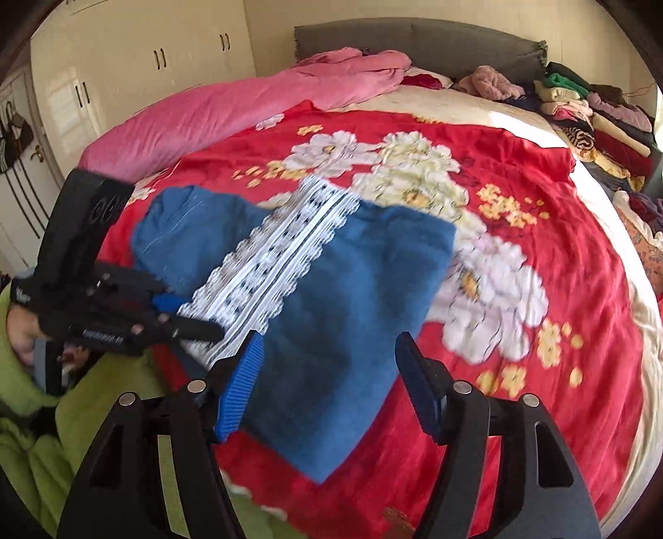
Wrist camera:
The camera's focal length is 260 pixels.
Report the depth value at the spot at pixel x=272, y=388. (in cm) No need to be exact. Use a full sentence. The spot at pixel x=272, y=388 has a depth from the camera of 15 cm.
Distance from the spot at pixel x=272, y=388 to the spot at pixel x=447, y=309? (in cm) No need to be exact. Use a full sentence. Measured point to point, the spot at pixel x=447, y=309 and the spot at pixel x=272, y=388 are 14 cm apart.
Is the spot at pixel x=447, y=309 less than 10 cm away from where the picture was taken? No
